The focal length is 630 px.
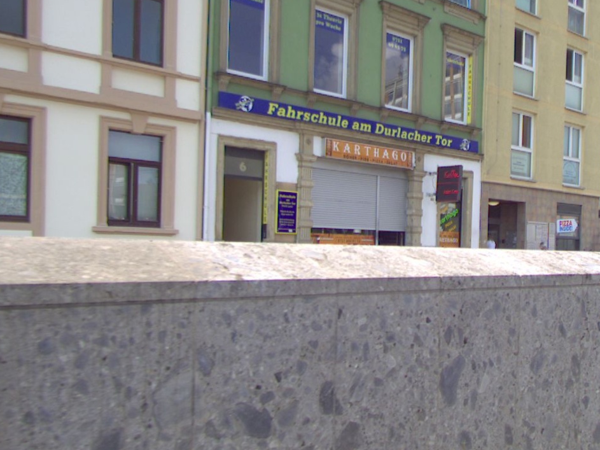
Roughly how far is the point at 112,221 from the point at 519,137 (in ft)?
43.8

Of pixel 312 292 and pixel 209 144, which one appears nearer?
pixel 312 292

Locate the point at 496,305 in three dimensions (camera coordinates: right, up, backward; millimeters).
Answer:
(994, -390, -3076)

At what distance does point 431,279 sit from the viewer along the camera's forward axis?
2856mm

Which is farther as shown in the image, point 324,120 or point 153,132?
point 324,120

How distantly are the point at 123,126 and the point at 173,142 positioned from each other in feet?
3.45

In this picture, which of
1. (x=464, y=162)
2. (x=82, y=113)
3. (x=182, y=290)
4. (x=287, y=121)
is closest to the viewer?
(x=182, y=290)

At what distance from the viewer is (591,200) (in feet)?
74.7

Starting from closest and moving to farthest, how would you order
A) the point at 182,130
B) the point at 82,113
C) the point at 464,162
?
the point at 82,113 < the point at 182,130 < the point at 464,162

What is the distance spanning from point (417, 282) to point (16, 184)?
37.9ft

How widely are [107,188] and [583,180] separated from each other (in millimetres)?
16933

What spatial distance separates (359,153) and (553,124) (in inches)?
348

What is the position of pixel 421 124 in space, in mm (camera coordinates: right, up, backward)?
(3514, 2782, -18028)

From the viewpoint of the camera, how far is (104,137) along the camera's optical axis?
13.4m

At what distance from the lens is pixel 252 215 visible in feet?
53.6

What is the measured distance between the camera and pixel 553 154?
21.2m

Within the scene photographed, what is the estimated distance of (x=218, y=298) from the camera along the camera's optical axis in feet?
7.48

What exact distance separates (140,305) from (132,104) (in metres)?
11.9

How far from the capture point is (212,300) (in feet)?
7.42

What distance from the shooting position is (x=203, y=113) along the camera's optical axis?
14.4 meters

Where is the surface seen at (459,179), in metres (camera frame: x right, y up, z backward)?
(4.41, 1.24, -17.13)

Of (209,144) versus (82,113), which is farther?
(209,144)

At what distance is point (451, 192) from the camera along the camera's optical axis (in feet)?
56.9
